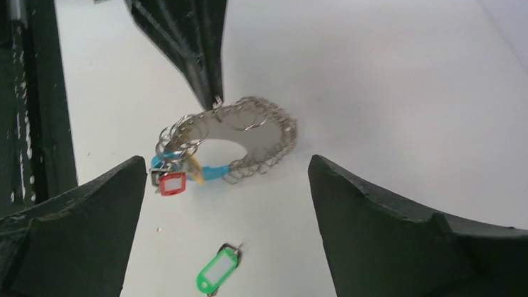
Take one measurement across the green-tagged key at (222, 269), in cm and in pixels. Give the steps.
Actual size ≈ 2.4 cm
Edges: (211, 260), (229, 275)
Size in the image = √((229 - 211)² + (275 - 260)²) = 23 px
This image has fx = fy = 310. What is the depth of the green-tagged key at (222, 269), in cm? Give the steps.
Depth = focal length · actual size / size in the image = 310 · 2.4 / 23 = 32.3 cm
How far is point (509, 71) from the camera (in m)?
0.489
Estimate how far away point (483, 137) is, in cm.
43.0
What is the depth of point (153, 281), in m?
0.294
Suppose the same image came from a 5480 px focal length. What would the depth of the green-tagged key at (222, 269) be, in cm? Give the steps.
Depth = focal length · actual size / size in the image = 5480 · 2.4 / 23 = 571.8 cm
